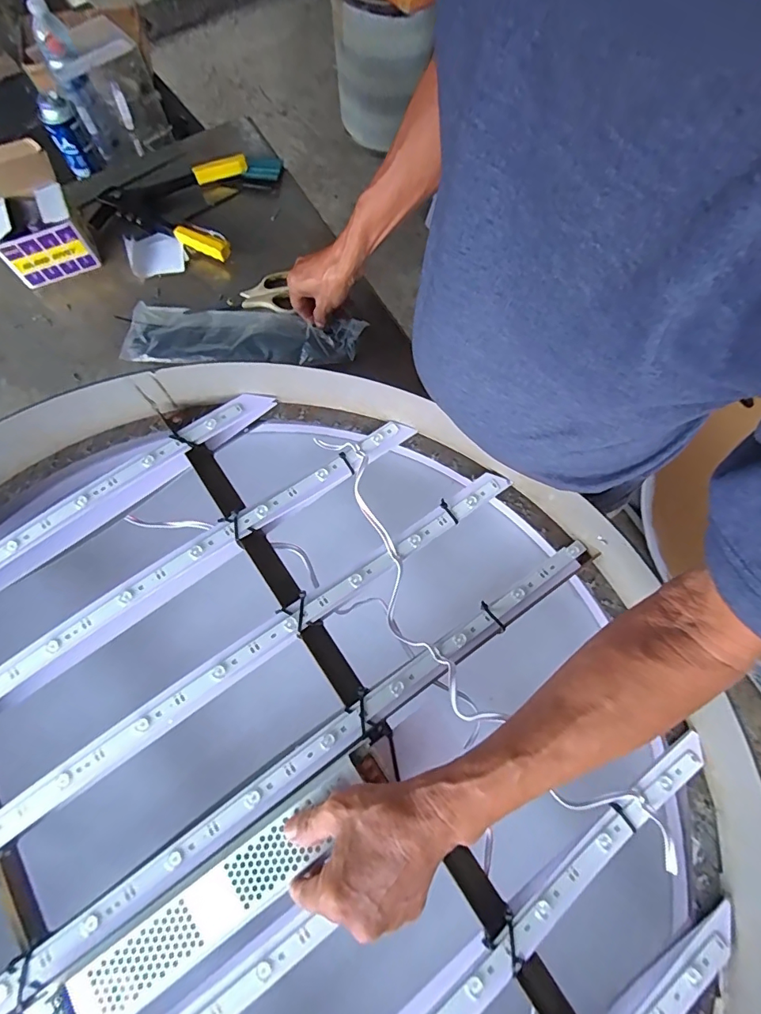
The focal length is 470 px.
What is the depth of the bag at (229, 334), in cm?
66.9
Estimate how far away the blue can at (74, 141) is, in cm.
89.7
